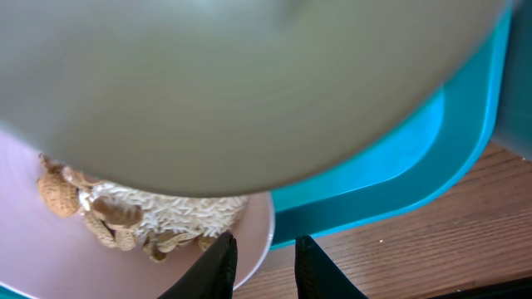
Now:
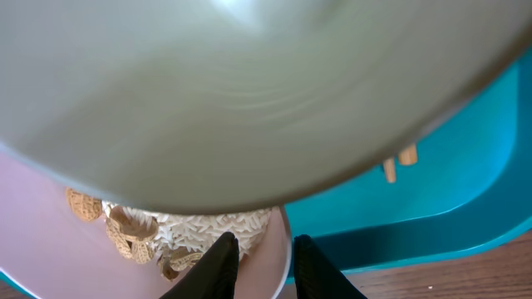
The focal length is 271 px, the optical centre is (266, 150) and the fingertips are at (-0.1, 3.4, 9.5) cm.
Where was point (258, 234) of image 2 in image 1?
[239, 211]
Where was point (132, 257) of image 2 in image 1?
[116, 246]
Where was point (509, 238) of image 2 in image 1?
[439, 194]
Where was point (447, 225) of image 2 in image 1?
[392, 189]
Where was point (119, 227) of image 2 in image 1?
[104, 217]
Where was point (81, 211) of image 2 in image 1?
[59, 206]
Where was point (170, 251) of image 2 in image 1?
[157, 235]
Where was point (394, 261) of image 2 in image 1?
[349, 223]
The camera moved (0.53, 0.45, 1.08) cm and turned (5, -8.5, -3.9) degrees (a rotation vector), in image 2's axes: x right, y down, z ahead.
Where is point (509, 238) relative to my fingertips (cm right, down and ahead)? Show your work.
Same point in image 1: (439, 194)
Lens distortion: small
Without the rotation = (439, 194) rotated by (-5, 8.5, 3.9) degrees = (502, 240)
Parallax in x = 502 - 509 = -7 px, too small to triangulate
Estimated depth: about 11.4 cm
Right of the camera = (x - centre x) * depth / focal length = (509 - 266) * 11.4 / 271 = 10.2 cm
Down from the camera = (y - centre y) * depth / focal length = (238 - 150) * 11.4 / 271 = 3.7 cm
From the fingertips = (right, down, depth) - fingertips = (10.2, 3.7, 11.4) - (-0.1, 3.4, 9.5) = (10.3, 0.3, 1.9) cm
Would closing now pinch that exact spot? no
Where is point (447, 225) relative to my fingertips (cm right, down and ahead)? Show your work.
Same point in image 1: (392, 189)
Lens distortion: small
Without the rotation = (392, 189) rotated by (-5, 8.5, 3.9) degrees = (444, 229)
Parallax in y = 229 - 225 = 4 px, too small to triangulate
Estimated depth: about 12.7 cm
Right of the camera = (x - centre x) * depth / focal length = (447 - 266) * 12.7 / 271 = 8.5 cm
Down from the camera = (y - centre y) * depth / focal length = (225 - 150) * 12.7 / 271 = 3.5 cm
From the fingertips = (right, down, depth) - fingertips = (8.5, 3.5, 12.7) - (-0.1, 3.4, 9.5) = (8.6, 0.1, 3.2) cm
Would closing now pinch that exact spot? no
